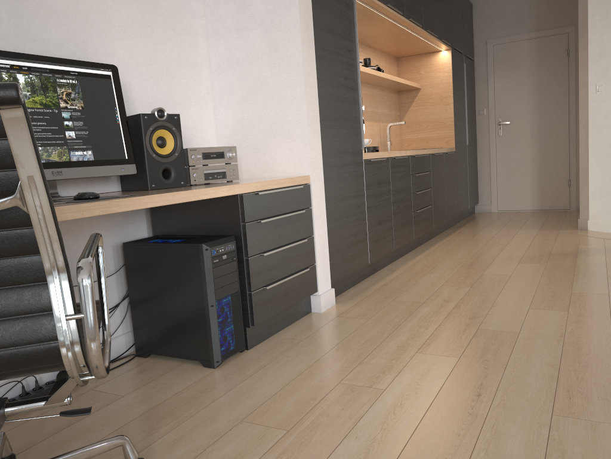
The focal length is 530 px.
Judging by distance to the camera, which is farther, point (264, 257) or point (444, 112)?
point (444, 112)

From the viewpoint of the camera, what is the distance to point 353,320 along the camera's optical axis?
107 inches

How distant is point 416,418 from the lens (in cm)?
167

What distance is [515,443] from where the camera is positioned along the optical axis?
1.48 metres

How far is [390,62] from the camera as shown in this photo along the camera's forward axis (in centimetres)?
566

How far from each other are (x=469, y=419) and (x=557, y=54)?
5803 mm

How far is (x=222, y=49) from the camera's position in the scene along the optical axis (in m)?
2.96

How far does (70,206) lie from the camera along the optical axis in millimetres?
1529

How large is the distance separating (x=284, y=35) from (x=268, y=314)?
4.73 ft

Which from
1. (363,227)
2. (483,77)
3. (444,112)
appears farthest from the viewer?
(483,77)

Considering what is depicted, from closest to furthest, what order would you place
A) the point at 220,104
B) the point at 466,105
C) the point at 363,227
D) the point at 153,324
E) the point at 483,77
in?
1. the point at 153,324
2. the point at 220,104
3. the point at 363,227
4. the point at 466,105
5. the point at 483,77

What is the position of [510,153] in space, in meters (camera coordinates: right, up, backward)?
(2.55, 0.95, -6.60)

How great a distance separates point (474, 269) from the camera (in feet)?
12.0

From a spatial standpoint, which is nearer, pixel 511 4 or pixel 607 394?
pixel 607 394

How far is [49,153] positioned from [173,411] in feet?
3.40

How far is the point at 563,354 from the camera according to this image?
6.83 feet

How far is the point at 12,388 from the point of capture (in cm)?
198

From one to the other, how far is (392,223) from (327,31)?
154 cm

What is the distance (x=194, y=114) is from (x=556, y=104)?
4995 millimetres

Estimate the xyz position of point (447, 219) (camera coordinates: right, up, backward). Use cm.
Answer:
(146, 11, -542)

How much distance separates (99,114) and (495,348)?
1.89m

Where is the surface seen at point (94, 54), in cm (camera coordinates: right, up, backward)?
(-93, 77, -232)

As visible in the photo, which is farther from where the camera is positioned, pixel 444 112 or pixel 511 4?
pixel 511 4
